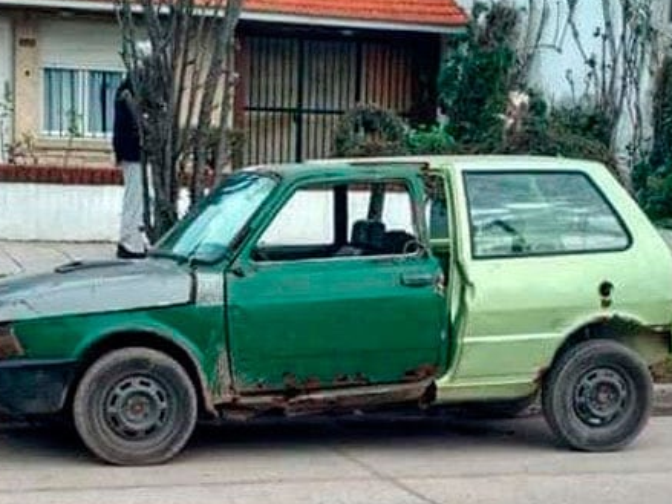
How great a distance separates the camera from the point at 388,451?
8.93 m

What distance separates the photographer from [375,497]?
7.63 m

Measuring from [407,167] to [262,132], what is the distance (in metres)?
13.9

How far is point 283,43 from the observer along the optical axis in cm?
2268

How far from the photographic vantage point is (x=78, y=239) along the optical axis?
15864mm

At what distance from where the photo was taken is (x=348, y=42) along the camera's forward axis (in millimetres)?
23114

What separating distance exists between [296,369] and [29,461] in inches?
64.6

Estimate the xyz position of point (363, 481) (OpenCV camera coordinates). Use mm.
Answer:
(154, 1282, 8017)

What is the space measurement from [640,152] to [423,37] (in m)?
4.91

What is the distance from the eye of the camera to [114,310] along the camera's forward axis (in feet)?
26.6

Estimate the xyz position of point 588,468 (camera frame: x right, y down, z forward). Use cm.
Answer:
(150, 128, 851)

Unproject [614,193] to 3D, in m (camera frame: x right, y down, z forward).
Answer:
(1.77, -0.37, 9.15)

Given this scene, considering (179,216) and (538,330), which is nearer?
(538,330)

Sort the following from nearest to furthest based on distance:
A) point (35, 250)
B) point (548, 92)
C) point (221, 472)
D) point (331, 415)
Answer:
point (221, 472) < point (331, 415) < point (35, 250) < point (548, 92)

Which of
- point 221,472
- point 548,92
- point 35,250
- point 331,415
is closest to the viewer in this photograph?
point 221,472

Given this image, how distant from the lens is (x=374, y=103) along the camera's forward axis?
23.1m

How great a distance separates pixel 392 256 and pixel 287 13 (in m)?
13.0

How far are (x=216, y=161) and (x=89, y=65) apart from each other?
10107 millimetres

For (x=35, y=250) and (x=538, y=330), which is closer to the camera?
(x=538, y=330)

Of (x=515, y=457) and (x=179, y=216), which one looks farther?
(x=179, y=216)

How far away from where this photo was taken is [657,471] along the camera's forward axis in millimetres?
8463

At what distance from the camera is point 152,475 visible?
802 centimetres

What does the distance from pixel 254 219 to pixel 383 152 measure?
29.3 feet
